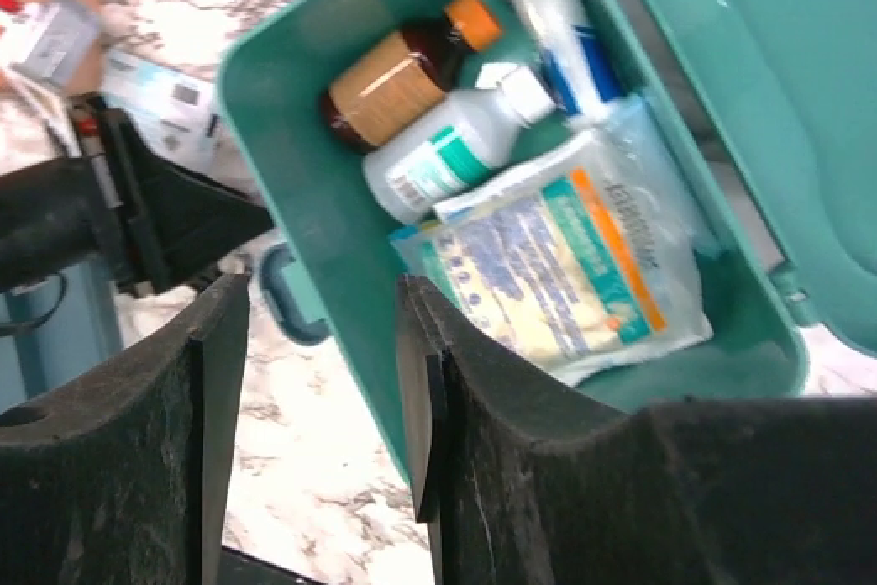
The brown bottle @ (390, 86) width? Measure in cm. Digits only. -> 4.2
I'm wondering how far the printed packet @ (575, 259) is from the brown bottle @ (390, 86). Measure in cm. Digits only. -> 12.4
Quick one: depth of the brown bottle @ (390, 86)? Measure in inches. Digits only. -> 13.3
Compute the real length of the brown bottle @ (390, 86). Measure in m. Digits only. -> 0.098
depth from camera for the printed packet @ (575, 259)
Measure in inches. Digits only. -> 11.6
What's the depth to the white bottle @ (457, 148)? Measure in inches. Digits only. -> 12.9
